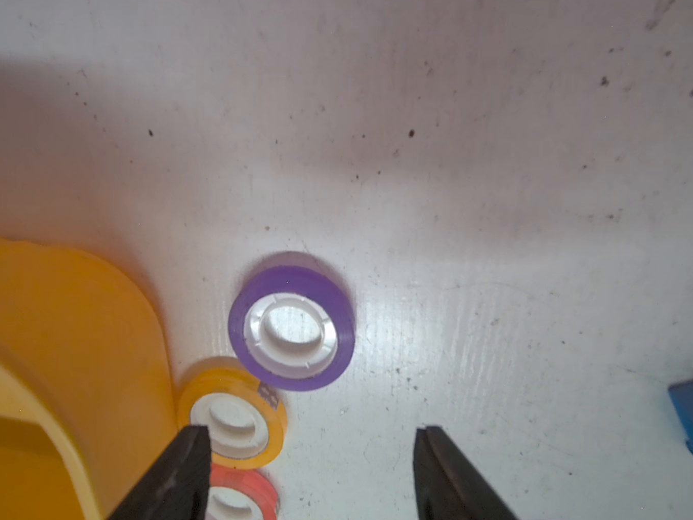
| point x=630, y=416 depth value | 15 cm |
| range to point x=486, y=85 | 11 cm |
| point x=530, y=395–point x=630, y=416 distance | 4 cm |
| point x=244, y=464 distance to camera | 17 cm |
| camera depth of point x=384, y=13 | 10 cm |
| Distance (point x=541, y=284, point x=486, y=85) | 7 cm |
